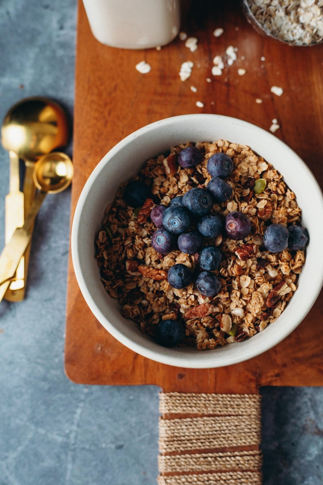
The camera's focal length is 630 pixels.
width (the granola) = 11 centimetres
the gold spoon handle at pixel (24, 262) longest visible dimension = 10 centimetres
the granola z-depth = 33 centimetres
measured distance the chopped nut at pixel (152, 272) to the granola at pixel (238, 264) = 5 centimetres
